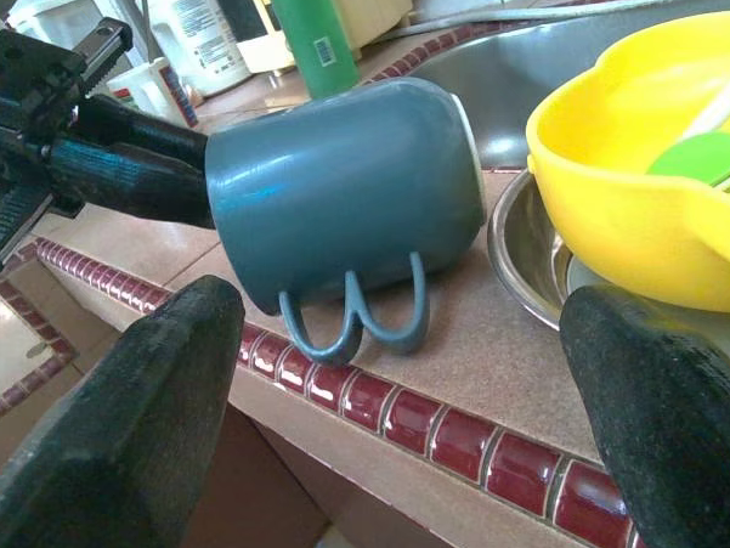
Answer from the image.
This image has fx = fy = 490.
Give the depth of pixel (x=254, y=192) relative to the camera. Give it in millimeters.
The range from the camera to pixel (x=254, y=192) is 174 mm.
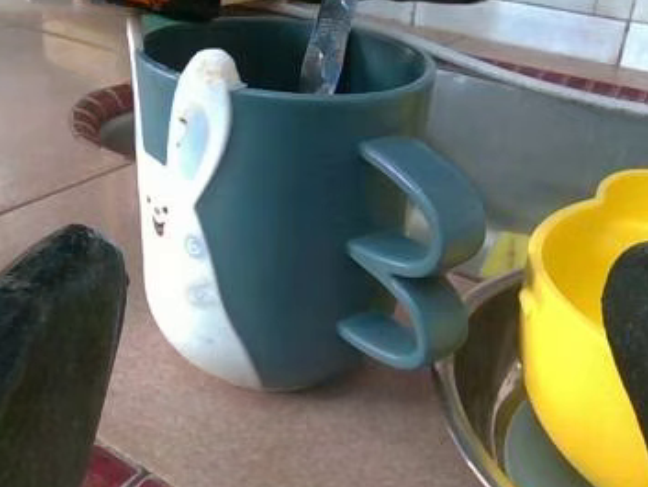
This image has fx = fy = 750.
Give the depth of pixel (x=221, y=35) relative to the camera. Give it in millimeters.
The range from the camera to pixel (x=221, y=35) is 209 mm.
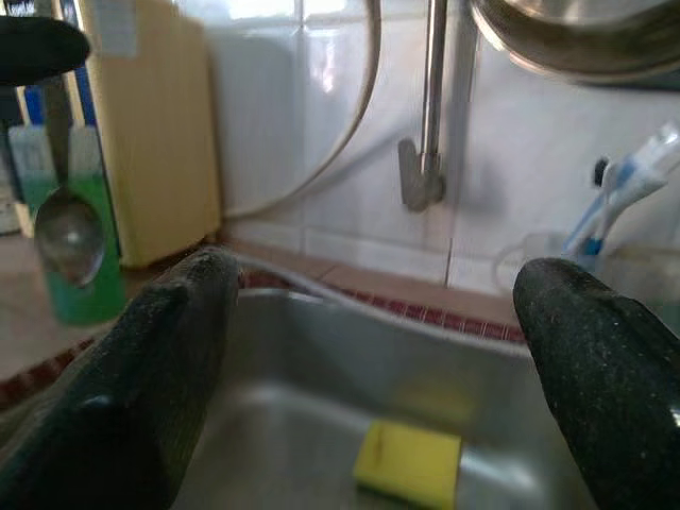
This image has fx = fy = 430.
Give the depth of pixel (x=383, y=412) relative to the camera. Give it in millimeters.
The range from the camera to pixel (x=383, y=412) is 465 mm.
